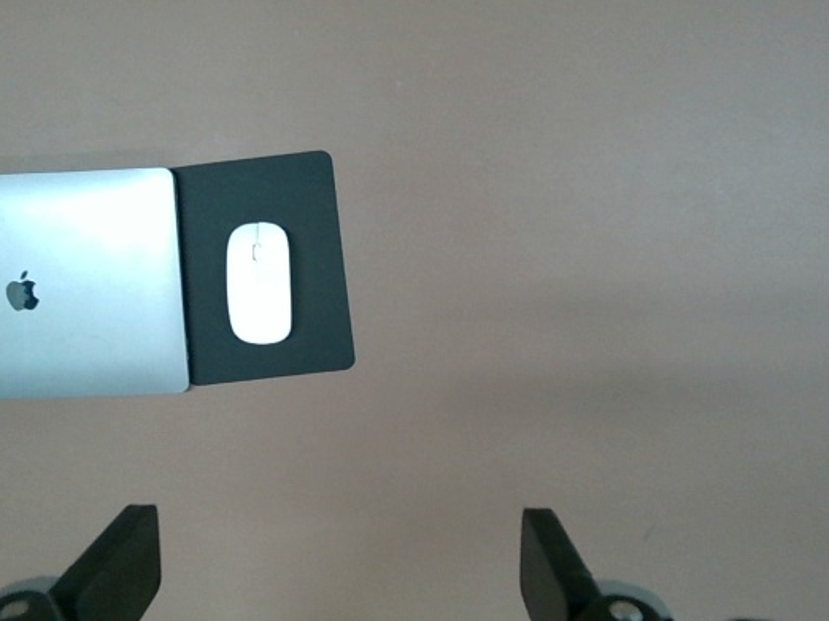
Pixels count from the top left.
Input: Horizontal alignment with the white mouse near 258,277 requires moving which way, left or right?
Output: Left.
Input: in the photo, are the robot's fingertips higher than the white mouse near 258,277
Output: No.
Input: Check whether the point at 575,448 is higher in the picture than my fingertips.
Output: Yes.
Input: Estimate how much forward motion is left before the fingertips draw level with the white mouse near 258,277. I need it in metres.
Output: About 0.412 m.
